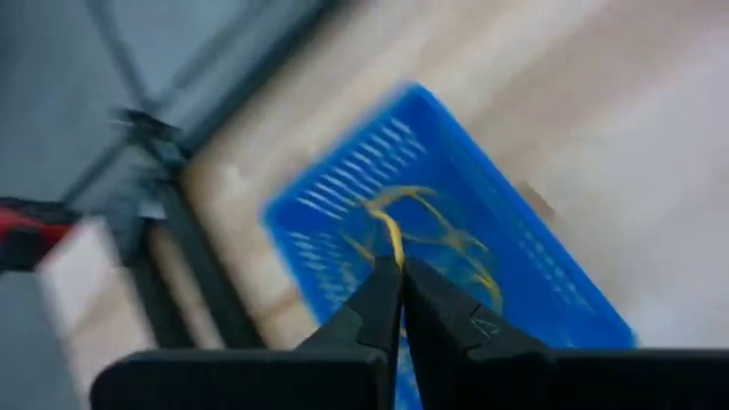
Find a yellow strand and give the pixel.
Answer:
(396, 238)

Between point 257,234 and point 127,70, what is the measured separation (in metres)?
1.836

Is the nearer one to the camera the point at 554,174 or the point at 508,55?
the point at 554,174

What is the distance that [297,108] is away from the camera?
28.6cm

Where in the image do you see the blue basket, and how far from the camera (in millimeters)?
(457, 228), 224 millimeters

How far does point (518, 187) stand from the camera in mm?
218

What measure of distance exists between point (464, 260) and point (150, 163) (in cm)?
25.2

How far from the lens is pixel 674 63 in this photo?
0.654ft

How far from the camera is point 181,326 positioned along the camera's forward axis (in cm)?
28.2

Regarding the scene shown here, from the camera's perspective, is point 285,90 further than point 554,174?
Yes

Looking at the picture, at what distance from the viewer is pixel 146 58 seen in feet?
5.339

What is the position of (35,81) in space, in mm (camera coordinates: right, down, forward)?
(-1759, -673, 1937)

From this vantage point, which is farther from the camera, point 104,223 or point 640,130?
point 104,223

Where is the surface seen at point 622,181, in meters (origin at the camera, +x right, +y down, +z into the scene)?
(0.139, -0.015, 0.200)

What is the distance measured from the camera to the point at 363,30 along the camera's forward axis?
0.275 meters

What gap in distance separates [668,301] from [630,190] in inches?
2.31

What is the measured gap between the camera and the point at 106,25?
5.846ft

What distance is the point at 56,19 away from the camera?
195.6 centimetres

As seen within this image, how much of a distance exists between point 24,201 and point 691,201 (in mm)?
1973
